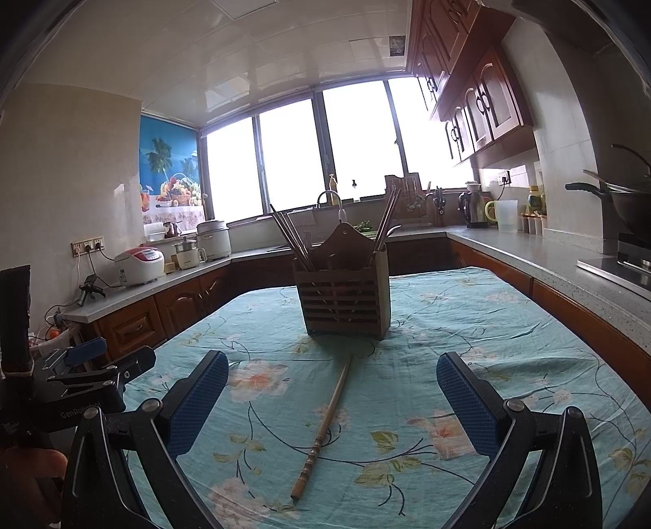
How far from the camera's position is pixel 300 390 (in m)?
0.27

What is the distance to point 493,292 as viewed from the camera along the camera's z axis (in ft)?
1.43

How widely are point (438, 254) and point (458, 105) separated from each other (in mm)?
963

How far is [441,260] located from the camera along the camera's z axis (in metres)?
1.27

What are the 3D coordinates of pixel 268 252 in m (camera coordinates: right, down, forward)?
(-0.380, -0.162, 1.511)

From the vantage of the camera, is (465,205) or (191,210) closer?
(465,205)

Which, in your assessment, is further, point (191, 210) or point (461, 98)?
point (191, 210)

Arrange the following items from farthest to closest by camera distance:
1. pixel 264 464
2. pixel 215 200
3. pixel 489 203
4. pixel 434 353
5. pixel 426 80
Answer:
1. pixel 215 200
2. pixel 426 80
3. pixel 489 203
4. pixel 434 353
5. pixel 264 464

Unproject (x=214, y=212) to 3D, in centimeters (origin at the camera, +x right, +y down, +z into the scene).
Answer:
(-112.8, -64.2, 219.1)

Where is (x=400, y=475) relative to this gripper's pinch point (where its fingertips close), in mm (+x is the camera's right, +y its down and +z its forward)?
(51, 111, 10)

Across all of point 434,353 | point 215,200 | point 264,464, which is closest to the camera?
point 264,464

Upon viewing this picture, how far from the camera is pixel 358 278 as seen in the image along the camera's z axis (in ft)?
1.16

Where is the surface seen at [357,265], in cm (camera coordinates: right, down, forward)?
(4.3, -2.2, 40.2)

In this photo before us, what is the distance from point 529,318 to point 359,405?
30.4 cm

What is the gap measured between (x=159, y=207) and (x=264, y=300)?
1.63 m

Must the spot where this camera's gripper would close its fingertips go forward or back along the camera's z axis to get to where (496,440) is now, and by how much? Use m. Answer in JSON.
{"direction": "back", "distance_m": 0.079}

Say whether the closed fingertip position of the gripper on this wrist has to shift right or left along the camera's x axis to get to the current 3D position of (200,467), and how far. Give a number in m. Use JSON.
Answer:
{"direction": "left", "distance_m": 0.118}

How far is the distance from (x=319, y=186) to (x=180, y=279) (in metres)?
1.32

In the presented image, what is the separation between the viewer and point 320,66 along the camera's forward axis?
142.9 cm

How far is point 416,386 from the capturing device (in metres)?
0.24

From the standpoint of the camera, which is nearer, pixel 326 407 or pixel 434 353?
pixel 326 407

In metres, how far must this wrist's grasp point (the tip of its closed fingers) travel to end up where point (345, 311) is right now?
0.25

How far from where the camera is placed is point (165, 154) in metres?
1.61

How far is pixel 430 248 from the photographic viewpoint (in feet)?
4.16

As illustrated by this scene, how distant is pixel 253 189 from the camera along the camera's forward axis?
6.787 ft

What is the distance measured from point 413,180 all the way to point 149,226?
1911 millimetres

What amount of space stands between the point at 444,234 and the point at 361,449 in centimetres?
127.1
